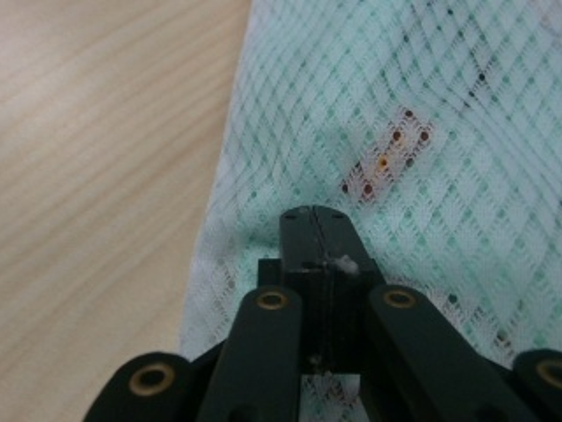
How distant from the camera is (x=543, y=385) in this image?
54mm

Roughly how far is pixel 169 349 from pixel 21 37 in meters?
0.153

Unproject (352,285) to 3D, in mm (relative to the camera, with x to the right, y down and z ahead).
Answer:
(15, 15, 78)

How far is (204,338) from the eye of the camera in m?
0.107

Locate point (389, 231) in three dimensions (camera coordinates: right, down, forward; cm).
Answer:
(3.3, 0.6, 11.6)

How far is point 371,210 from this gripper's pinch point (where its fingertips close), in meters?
0.022

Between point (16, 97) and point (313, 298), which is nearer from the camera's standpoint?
point (313, 298)

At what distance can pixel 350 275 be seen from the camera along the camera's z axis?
0.078 metres

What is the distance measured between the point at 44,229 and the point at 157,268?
4.2 centimetres

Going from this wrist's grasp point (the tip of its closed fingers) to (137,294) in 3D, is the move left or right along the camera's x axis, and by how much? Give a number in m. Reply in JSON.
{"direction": "left", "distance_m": 0.055}

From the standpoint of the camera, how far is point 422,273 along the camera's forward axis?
10.7cm

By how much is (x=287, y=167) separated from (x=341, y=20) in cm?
7.2

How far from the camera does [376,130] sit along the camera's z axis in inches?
5.21

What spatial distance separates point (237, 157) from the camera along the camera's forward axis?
0.423 ft

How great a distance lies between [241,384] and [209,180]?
0.299 feet

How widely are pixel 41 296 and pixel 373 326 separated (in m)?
0.106

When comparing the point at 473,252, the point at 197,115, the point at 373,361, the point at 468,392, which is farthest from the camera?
the point at 197,115

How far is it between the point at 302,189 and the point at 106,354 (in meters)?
0.078

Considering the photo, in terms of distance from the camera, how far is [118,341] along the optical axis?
0.376 ft

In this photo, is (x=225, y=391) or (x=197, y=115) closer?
(x=225, y=391)

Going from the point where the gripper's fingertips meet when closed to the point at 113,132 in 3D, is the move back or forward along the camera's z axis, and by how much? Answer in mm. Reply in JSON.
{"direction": "forward", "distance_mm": 32}

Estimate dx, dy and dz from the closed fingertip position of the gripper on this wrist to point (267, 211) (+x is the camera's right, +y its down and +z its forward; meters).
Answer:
(-0.014, -0.007, 0.002)

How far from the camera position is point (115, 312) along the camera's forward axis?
0.118 meters

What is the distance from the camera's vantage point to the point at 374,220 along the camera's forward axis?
0.118m

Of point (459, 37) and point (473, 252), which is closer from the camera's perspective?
point (473, 252)

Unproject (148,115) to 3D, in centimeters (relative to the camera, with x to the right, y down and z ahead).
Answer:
(-5.2, -3.7, 14.9)

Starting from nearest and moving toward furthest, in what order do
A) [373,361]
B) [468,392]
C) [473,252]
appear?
[468,392], [373,361], [473,252]
